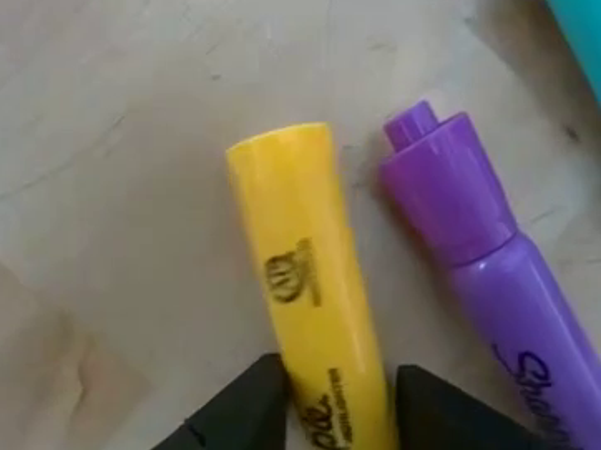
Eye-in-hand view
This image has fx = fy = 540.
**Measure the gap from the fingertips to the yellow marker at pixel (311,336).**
About 0.025 m

